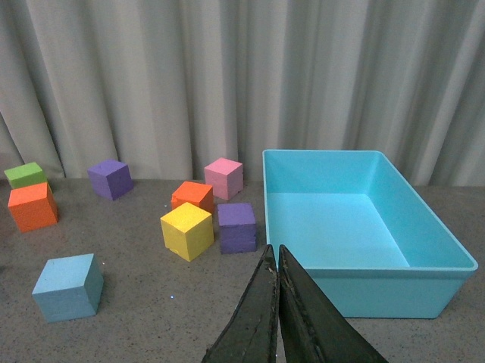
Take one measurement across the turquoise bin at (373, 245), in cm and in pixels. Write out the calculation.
Physical size ~ 38.8 cm
Opposite edges: (274, 149), (442, 310)
Apparent size = sqrt((442 - 274)**2 + (310 - 149)**2) = 233 px
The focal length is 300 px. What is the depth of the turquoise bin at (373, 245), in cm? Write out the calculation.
Depth = focal length * physical size / apparent size = 300 * 38.8 / 233 = 50.0 cm
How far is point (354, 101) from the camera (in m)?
0.643
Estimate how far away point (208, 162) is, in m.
0.725
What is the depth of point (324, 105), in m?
0.669
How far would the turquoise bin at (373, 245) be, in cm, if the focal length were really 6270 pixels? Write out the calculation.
Depth = focal length * physical size / apparent size = 6270 * 38.8 / 233 = 1044.1 cm
